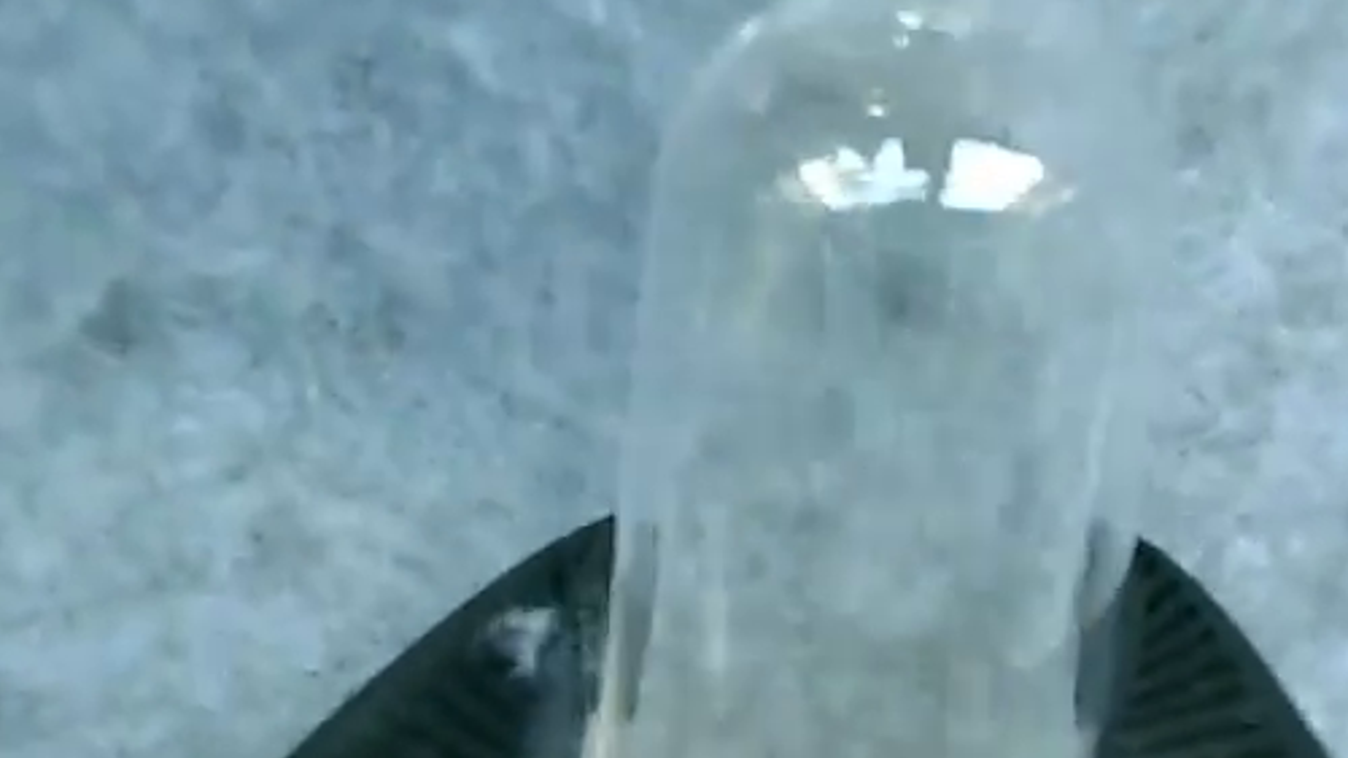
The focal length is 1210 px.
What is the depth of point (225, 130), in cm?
11.5
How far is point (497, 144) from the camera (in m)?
0.115
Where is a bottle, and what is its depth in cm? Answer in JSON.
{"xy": [880, 481], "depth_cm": 11.9}
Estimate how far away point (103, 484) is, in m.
0.131
